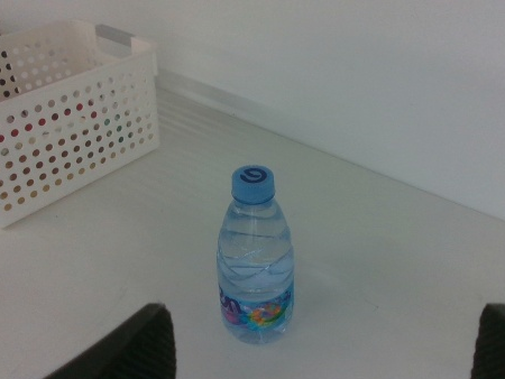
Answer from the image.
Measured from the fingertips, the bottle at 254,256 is 27 cm away.
